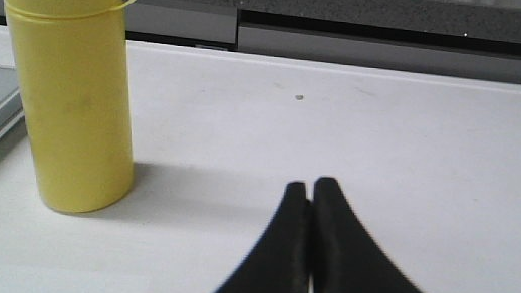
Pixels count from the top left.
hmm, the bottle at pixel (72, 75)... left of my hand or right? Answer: Left
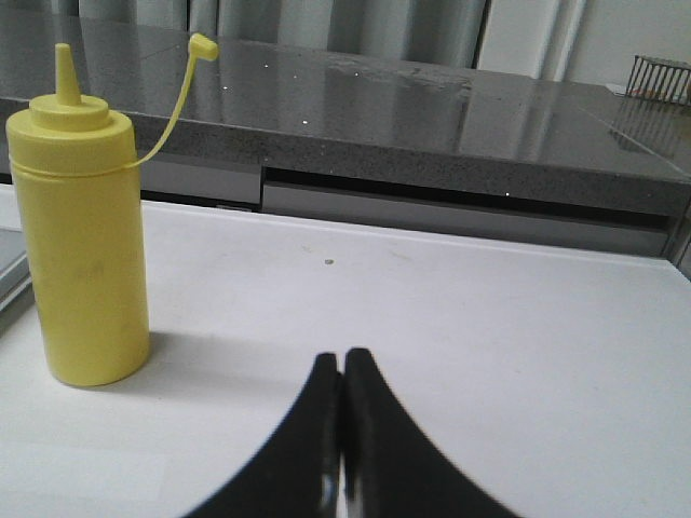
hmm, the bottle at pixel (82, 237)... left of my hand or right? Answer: Left
